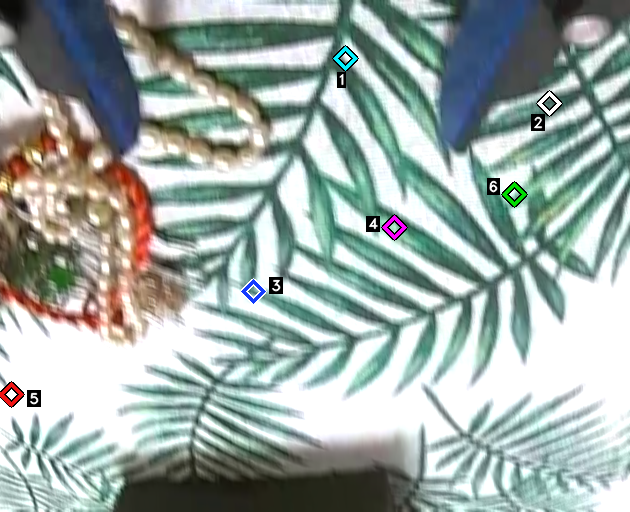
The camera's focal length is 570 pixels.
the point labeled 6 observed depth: 14.5 centimeters
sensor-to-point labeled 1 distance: 12.7 centimeters
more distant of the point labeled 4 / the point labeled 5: the point labeled 5
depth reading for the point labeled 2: 12.9 centimeters
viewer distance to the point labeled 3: 17.1 centimeters
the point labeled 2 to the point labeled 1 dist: 5.1 centimeters
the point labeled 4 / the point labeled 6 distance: 3.4 centimeters
